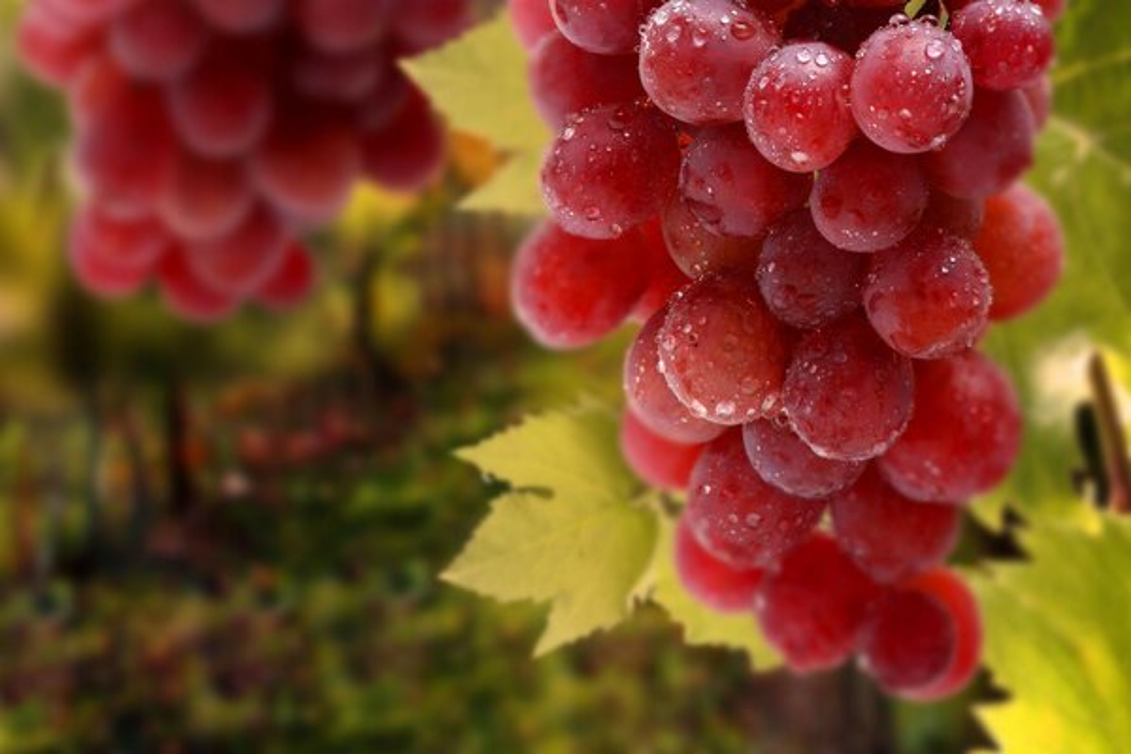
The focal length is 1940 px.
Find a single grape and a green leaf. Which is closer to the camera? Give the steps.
Single grape: at (724, 349), depth ≈ 28.1 cm
Green leaf: at (560, 524), depth ≈ 35.3 cm
Comparison: 28.1 < 35.3
Closer to the camera: single grape
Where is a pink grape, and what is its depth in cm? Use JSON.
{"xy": [956, 432], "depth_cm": 31.7}
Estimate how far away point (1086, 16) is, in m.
0.39
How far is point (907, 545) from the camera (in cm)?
32.8
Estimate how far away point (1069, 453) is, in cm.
40.4
